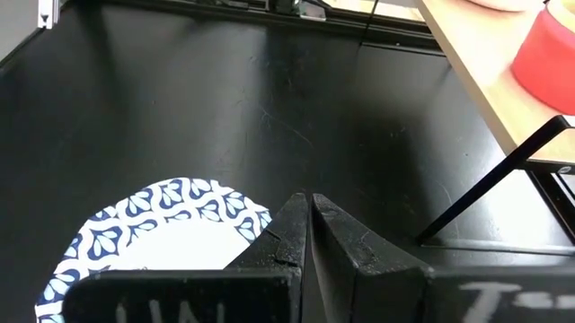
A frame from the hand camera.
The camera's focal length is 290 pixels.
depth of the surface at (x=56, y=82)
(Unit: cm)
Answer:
38.9 centimetres
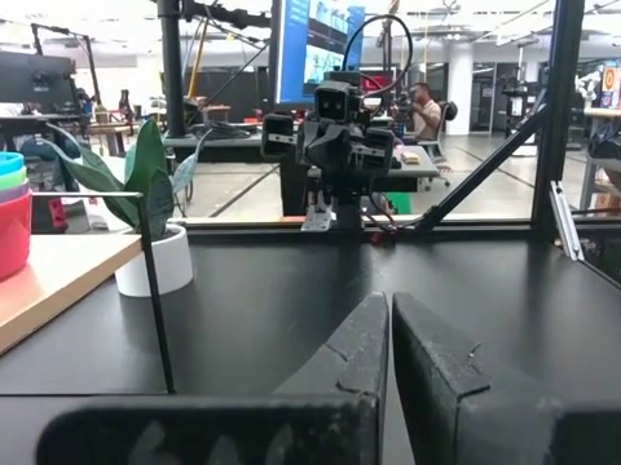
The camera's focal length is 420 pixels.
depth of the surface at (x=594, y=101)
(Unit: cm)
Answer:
327.1 centimetres
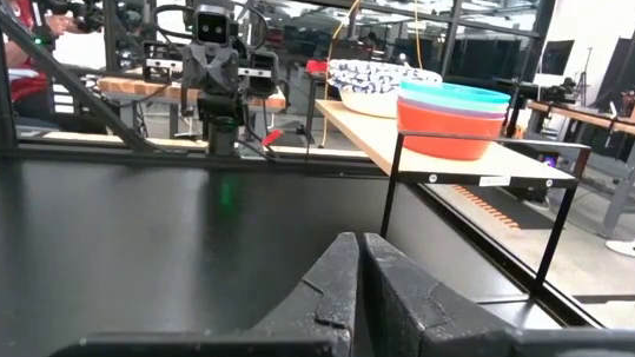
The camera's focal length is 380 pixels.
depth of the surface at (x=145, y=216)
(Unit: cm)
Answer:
51.9 centimetres
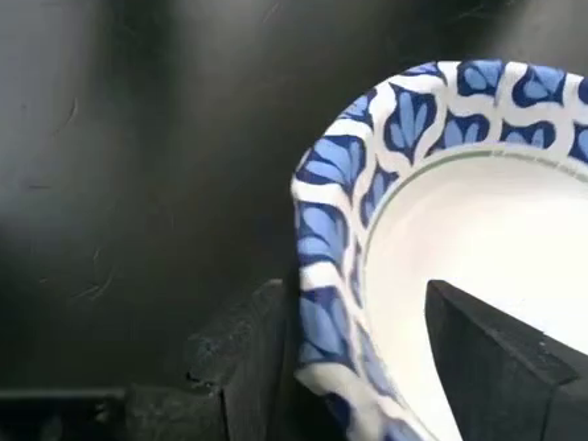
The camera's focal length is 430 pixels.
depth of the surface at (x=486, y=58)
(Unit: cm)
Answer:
22.5 centimetres
